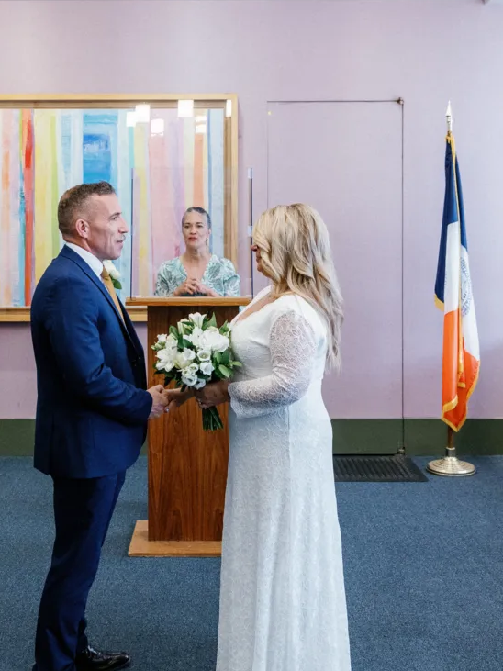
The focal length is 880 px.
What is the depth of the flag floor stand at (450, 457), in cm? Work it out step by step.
Endpoints: (448, 427), (448, 477)
Real size ≈ 32.2 cm
Apparent size = 477 - 427 = 50 px
Depth = focal length · real size / apparent size = 880 · 32.2 / 50 = 566.7 cm
